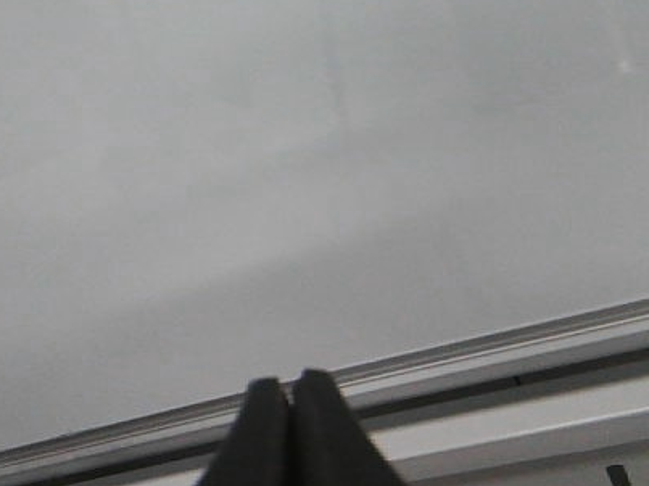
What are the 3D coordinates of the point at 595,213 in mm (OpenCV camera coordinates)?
(78, -9, 233)

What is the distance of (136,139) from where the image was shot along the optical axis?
0.712 ft

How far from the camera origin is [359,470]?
3.39 inches

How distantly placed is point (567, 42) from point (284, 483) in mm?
152

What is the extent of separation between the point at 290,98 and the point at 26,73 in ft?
0.23

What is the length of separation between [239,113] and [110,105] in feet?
0.11

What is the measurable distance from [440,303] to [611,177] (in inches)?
2.60

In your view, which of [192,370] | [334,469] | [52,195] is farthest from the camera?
[192,370]

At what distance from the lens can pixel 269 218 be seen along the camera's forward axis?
23.4 cm

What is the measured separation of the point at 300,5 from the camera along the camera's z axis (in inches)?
7.68

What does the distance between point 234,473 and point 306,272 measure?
16.1 cm

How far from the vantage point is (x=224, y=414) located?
293 mm

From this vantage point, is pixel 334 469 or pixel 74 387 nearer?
pixel 334 469

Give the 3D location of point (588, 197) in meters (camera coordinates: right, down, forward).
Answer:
(0.075, -0.013, 0.229)

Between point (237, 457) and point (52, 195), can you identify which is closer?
point (237, 457)

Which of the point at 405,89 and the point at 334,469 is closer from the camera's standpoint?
the point at 334,469

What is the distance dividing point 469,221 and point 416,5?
0.224 feet

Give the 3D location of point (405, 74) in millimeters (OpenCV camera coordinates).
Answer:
(21, -44, 207)

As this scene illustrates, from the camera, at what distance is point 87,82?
0.678 ft

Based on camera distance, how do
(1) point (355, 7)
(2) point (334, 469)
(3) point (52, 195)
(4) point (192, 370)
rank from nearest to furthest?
1. (2) point (334, 469)
2. (1) point (355, 7)
3. (3) point (52, 195)
4. (4) point (192, 370)

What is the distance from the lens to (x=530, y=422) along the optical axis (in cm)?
30.0

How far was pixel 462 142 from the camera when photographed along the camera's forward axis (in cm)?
21.8

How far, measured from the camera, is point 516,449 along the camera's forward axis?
12.31 inches
